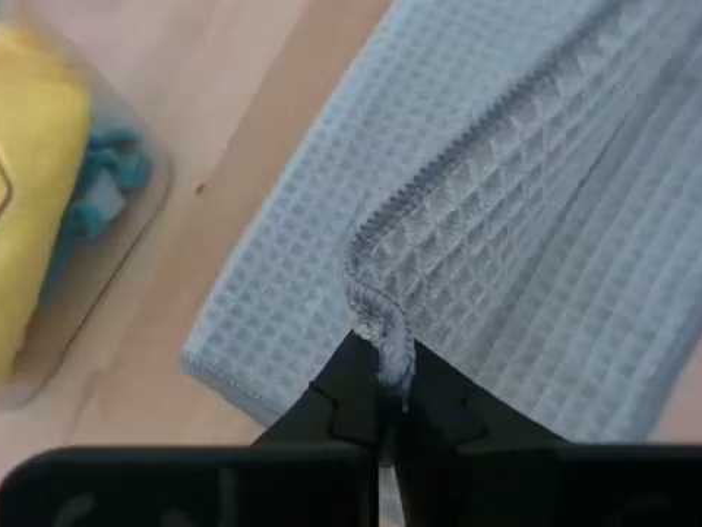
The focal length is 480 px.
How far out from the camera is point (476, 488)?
5.2cm

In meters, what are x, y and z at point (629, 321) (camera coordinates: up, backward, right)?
(-0.020, -0.165, 0.096)

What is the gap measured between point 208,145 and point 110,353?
0.104 m

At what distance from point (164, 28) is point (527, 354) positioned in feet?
0.774

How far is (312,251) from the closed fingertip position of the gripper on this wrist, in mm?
79

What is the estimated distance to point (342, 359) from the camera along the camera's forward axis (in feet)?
0.283

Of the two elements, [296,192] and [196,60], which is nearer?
[296,192]

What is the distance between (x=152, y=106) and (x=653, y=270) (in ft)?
0.754

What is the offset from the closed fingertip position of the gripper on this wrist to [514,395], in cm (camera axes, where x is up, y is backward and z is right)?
(-2.6, -5.4, 5.0)

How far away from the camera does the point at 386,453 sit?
9.0 cm

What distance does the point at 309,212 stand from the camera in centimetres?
18.7

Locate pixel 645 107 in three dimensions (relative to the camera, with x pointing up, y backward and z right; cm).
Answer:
(5.9, -18.2, 11.2)

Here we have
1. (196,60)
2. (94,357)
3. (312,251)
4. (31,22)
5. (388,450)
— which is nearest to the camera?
(388,450)

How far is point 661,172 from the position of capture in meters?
0.175

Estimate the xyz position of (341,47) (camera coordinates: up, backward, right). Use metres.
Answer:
(0.099, -0.218, -0.005)

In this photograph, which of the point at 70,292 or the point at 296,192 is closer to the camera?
the point at 296,192

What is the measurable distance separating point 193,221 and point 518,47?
15.7cm

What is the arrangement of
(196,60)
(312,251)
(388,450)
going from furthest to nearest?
(196,60)
(312,251)
(388,450)

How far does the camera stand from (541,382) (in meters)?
0.164

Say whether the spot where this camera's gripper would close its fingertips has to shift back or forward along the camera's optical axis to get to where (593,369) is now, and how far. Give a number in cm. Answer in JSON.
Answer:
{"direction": "forward", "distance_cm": 5.4}

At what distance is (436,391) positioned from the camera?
0.073m

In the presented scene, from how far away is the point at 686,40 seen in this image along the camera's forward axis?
185mm

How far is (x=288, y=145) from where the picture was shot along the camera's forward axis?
0.692 feet

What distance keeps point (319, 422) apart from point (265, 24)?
221 millimetres

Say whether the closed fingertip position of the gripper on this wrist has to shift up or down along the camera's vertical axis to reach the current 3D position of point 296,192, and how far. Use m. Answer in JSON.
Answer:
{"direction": "up", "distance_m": 0.048}

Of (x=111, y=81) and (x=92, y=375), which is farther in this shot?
(x=111, y=81)

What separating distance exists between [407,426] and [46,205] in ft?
0.561
